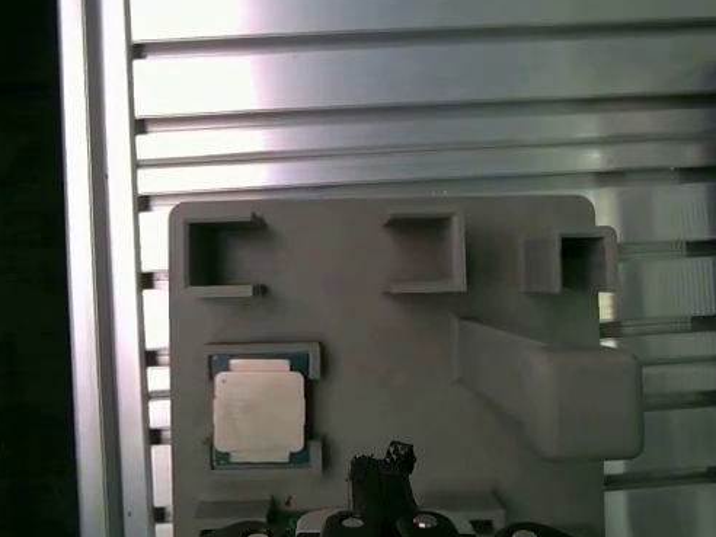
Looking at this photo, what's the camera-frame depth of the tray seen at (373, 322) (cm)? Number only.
29.2

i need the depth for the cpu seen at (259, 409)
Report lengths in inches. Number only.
10.8

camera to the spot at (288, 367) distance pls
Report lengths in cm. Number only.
27.6

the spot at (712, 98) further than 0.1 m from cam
Yes

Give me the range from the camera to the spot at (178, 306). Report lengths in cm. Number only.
28.8

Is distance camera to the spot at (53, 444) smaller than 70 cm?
No

